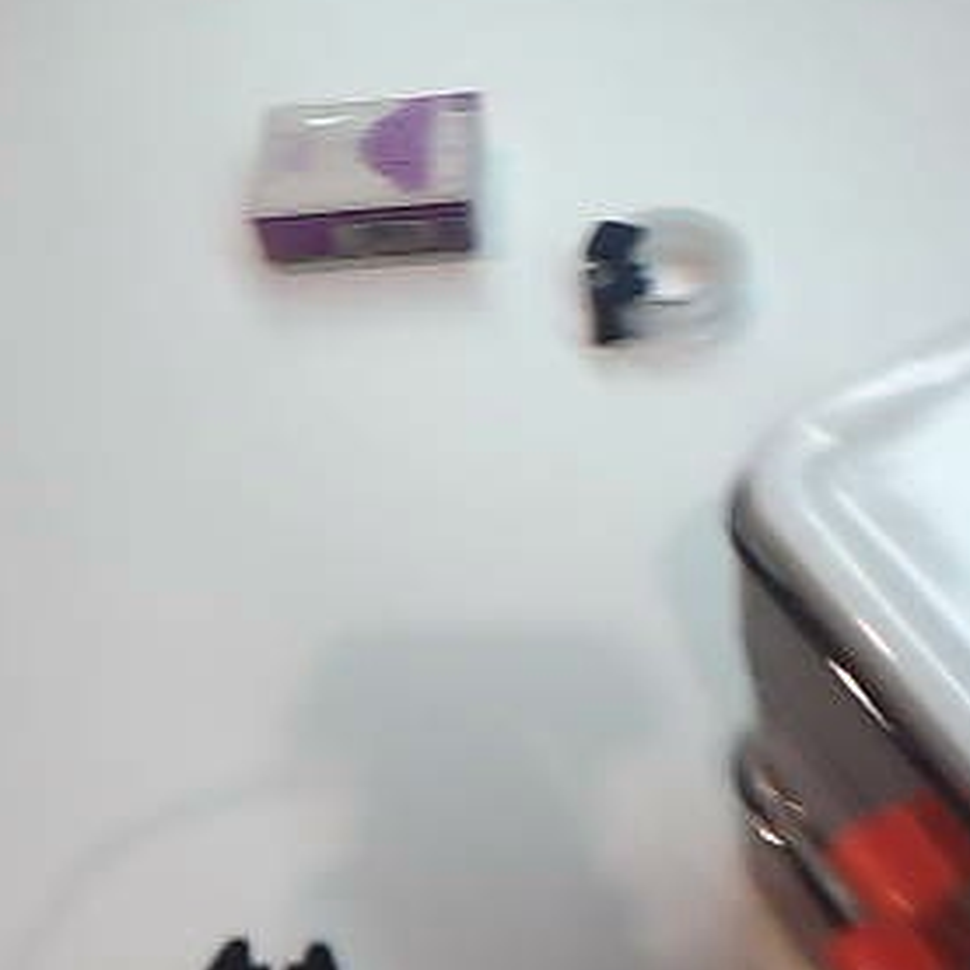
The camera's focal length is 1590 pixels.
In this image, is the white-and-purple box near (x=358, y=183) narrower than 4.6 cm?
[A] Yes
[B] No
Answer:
[B]
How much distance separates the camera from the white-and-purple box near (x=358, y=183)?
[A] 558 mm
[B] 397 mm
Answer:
[A]
